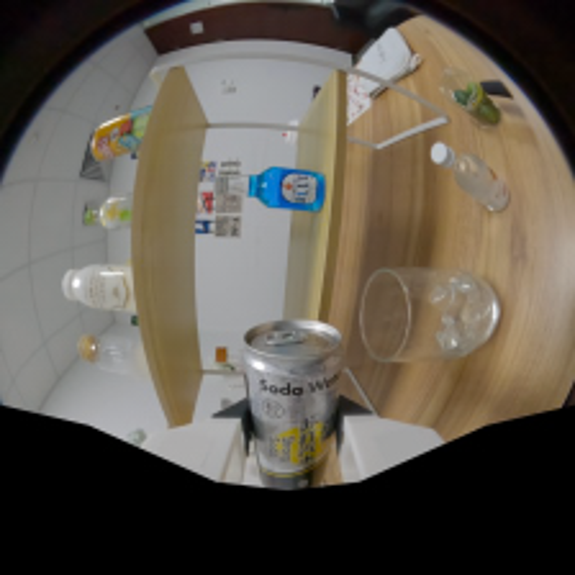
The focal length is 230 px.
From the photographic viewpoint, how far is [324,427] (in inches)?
3.74

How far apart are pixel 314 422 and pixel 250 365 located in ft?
0.133

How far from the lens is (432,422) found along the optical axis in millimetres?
200

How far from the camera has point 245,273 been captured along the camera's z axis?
80.14 inches

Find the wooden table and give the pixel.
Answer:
[514, 116]

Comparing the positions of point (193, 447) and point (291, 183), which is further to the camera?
point (291, 183)

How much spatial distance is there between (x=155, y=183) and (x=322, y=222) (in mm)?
162

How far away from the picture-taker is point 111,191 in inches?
62.01

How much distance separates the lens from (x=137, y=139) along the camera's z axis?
145 mm

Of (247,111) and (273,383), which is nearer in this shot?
(273,383)

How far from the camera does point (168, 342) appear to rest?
23.0 cm

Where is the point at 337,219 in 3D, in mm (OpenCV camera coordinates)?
(41, -58, 177)

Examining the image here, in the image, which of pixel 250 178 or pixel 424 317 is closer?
pixel 424 317

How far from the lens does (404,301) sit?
0.171 m

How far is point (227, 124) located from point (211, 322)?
2036 mm

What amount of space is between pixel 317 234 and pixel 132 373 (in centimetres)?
26.8

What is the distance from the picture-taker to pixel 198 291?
2020 mm

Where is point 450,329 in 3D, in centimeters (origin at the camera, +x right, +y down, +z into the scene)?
(10.2, 2.6, 11.2)
